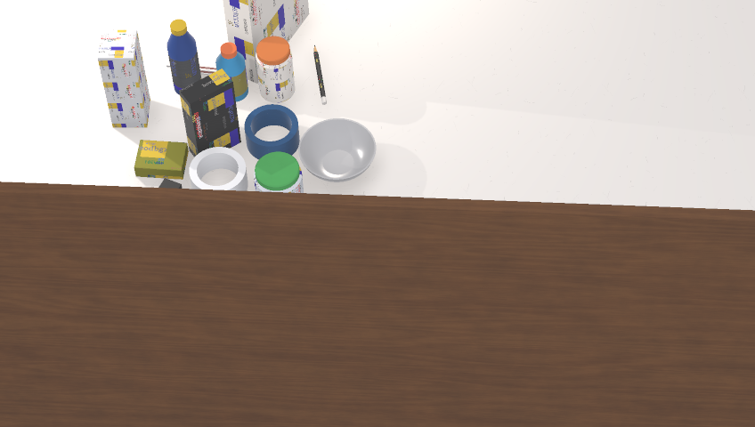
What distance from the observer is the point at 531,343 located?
3.136 m

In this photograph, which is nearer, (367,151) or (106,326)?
(106,326)

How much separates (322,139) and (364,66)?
206mm

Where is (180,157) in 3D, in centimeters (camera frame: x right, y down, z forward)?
(-36.2, -10.2, 347.8)

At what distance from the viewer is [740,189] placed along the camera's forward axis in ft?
11.286

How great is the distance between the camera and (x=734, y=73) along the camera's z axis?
3601 millimetres

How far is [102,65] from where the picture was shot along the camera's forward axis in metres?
3.413

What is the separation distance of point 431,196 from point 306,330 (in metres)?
0.433

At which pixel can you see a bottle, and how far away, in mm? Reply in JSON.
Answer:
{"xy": [233, 68], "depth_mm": 3518}

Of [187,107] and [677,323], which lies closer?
[677,323]

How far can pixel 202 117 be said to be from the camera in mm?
3410

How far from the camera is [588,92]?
11.750ft

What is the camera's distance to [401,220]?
9.437ft

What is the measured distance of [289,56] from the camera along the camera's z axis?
11.521 feet

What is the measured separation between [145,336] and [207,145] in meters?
0.442

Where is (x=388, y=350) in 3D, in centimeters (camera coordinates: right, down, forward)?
(1.9, 23.1, 318.4)

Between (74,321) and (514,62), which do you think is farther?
(514,62)

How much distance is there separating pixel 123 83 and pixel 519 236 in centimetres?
92.4
